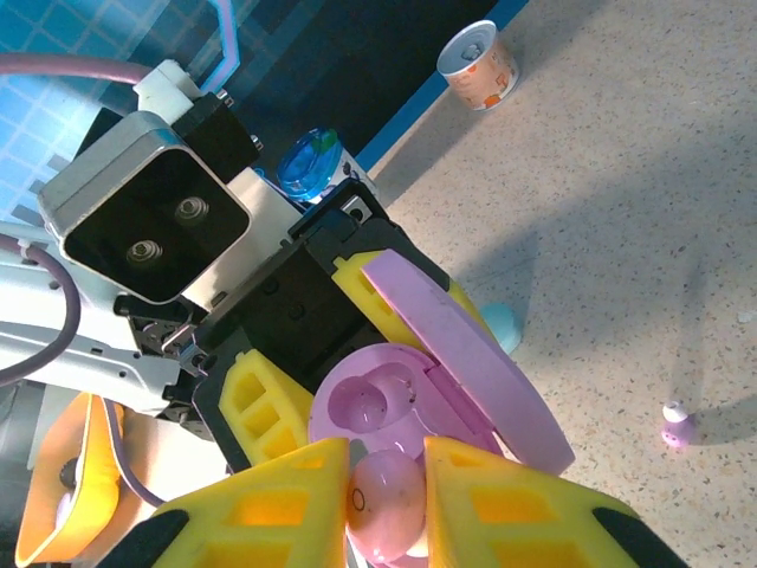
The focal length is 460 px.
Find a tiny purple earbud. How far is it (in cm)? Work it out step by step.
Location: (679, 431)
Opposite edges: (678, 401), (678, 447)
Span in pixels = 447 - 401 = 46 px
Real span ≈ 2.7 cm
Depth = focal length · real span / span in pixels = 460 · 2.7 / 46 = 27.0 cm
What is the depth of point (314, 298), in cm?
17.3
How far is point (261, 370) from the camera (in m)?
0.14
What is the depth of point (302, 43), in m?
0.59
